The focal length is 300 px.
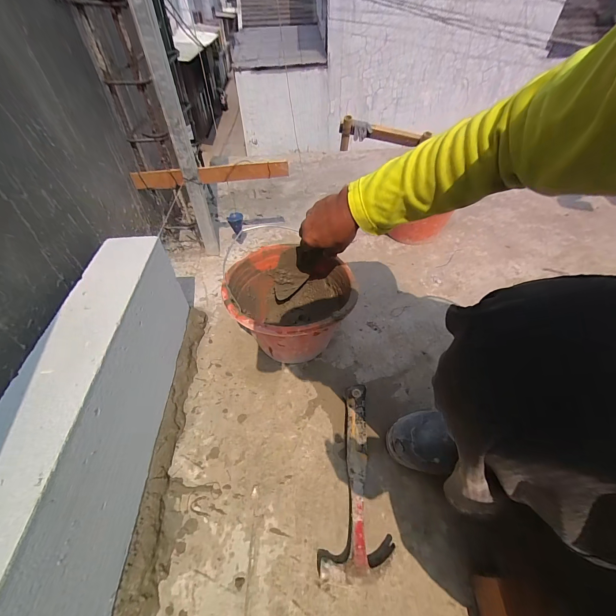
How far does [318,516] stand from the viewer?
0.43m

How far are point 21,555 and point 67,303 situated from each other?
310 millimetres

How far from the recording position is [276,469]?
18.70 inches

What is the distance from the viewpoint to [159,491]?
43.9cm

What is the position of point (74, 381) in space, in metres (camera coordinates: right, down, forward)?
(-0.276, 0.087, 0.342)

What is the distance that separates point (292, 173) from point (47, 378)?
49.08 inches

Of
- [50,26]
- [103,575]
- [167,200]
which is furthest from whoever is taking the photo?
[167,200]

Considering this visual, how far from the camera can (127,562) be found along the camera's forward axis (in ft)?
1.22

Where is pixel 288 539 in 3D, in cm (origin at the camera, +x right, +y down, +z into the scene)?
(-2.7, 32.8, 41.0)

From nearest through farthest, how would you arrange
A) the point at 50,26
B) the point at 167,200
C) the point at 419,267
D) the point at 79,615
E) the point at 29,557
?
the point at 29,557 → the point at 79,615 → the point at 50,26 → the point at 419,267 → the point at 167,200

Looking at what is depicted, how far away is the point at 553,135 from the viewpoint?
0.24 meters

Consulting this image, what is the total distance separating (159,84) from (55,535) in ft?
2.43

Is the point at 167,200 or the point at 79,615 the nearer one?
the point at 79,615

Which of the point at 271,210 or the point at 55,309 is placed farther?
the point at 271,210

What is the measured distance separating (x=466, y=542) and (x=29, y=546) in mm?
501

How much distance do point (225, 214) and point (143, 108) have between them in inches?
14.19

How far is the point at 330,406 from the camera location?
546 mm

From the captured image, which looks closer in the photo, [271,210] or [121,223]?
[121,223]

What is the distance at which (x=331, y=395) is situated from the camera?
56.2cm

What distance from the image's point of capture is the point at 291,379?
1.928ft

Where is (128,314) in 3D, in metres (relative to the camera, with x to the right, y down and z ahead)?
(-0.267, 0.010, 0.434)

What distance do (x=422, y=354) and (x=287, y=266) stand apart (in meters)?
0.33

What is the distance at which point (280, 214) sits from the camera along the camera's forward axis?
1036 mm
